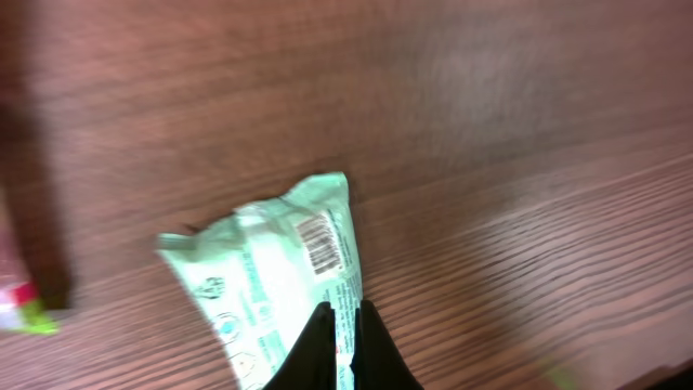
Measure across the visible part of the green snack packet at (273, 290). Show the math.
Actual size ≈ 7.6 cm
Opposite edges: (196, 302), (360, 277)
Size in pixels = √((360 − 196)² + (302 − 277)²) = 166 px
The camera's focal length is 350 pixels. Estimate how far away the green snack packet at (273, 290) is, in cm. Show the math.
Distance from the camera = focal length × actual size ÷ size in pixels = 350 × 7.6 ÷ 166 = 16.0 cm
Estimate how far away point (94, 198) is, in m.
0.145
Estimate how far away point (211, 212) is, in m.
0.161
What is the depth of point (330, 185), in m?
0.169
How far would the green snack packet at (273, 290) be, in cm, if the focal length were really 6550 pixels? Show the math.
Distance from the camera = focal length × actual size ÷ size in pixels = 6550 × 7.6 ÷ 166 = 299.9 cm
